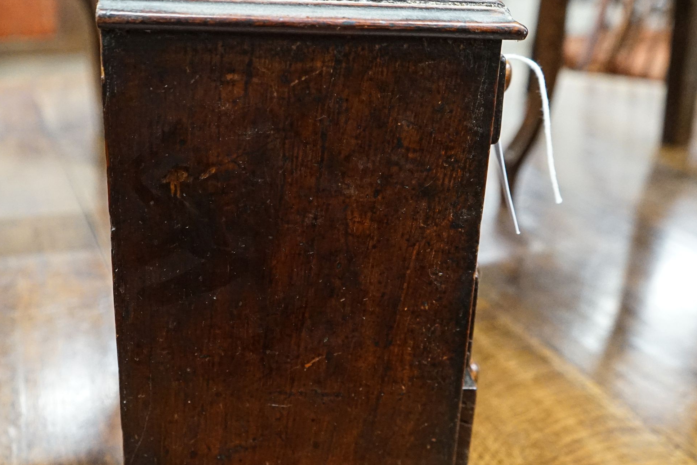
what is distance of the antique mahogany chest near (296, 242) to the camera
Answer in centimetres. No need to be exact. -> It's about 52 cm away.
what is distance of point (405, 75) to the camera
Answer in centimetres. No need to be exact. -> It's about 49 cm away.
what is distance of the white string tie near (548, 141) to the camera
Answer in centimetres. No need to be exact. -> It's about 54 cm away.
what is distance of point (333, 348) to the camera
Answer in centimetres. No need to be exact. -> It's about 54 cm away.
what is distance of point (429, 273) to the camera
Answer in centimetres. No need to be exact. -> It's about 52 cm away.
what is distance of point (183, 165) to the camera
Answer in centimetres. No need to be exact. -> It's about 50 cm away.
